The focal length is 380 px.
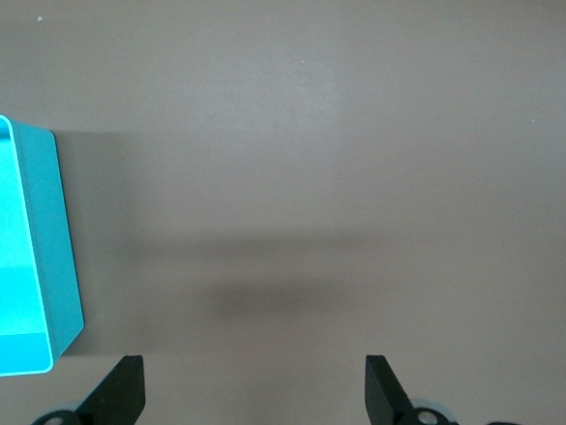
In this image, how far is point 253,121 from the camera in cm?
53.4

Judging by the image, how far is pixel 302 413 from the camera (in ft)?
2.00

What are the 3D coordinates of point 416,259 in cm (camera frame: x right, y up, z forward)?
(20.4, -7.3, 57.3)

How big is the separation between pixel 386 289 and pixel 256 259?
20.6 centimetres

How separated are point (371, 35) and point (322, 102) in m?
0.11

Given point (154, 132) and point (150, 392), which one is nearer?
point (154, 132)

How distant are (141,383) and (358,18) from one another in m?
0.52

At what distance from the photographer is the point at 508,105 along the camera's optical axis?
0.54 meters

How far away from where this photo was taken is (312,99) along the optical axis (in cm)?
53.2

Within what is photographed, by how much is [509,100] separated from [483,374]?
0.43m

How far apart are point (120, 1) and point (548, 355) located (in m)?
0.84

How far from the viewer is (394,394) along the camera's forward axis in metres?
0.12

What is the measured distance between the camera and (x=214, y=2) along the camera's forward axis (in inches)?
20.01

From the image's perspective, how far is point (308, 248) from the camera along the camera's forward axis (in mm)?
565

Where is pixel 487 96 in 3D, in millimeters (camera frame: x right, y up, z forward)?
(292, 166, 539)

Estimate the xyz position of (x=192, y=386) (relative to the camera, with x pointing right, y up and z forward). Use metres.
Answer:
(-0.147, -0.281, 0.594)

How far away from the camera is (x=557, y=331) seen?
0.60m

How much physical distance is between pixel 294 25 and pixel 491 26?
0.902ft

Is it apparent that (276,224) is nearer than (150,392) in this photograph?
Yes

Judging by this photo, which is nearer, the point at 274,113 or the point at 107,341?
the point at 274,113

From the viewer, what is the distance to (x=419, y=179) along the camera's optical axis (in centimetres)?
55.4
